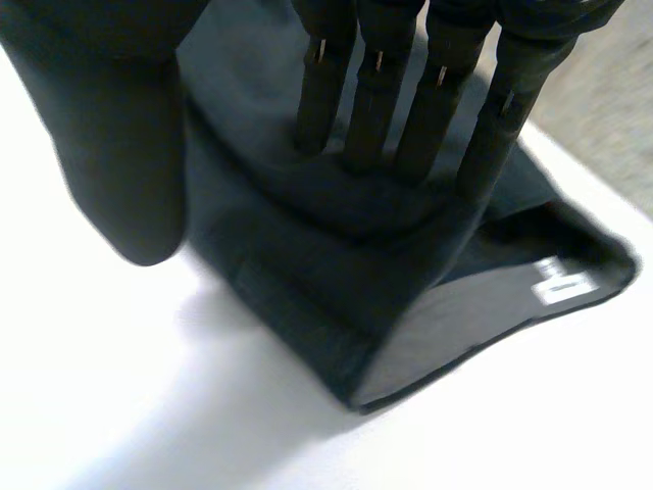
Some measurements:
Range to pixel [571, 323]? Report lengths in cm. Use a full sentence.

The range from the camera to pixel [571, 323] is 28.3 cm.

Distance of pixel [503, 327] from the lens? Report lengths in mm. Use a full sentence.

Pixel [503, 327] has a depth from the camera of 244 mm.

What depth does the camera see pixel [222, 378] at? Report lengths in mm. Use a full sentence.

Along the camera's viewing axis, pixel [222, 378] is 161 mm out.

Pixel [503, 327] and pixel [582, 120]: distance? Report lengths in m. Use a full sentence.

Measured point to point, pixel [503, 327] and pixel [582, 120] are 0.466 m apart.

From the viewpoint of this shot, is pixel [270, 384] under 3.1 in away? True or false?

false

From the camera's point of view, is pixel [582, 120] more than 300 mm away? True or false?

true

